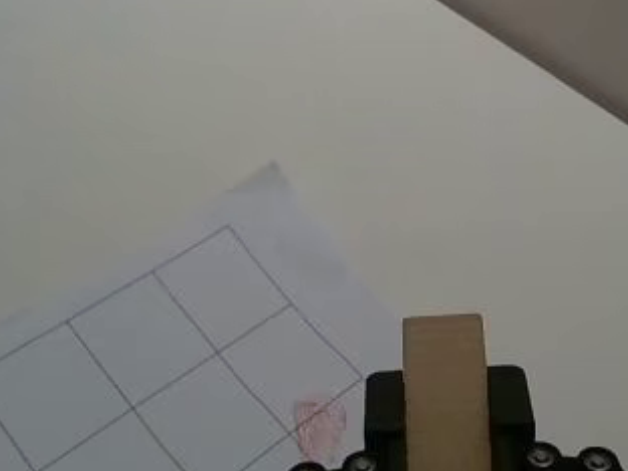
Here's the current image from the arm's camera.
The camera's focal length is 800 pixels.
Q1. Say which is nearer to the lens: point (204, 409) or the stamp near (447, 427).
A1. The stamp near (447, 427).

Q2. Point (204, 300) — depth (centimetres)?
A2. About 28.9 centimetres.

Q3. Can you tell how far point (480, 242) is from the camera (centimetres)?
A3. About 31.3 centimetres.

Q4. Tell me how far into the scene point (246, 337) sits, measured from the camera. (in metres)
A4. About 0.282 metres.

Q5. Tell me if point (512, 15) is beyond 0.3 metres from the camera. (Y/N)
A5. Y.

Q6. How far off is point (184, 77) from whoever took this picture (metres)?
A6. About 0.344 metres.

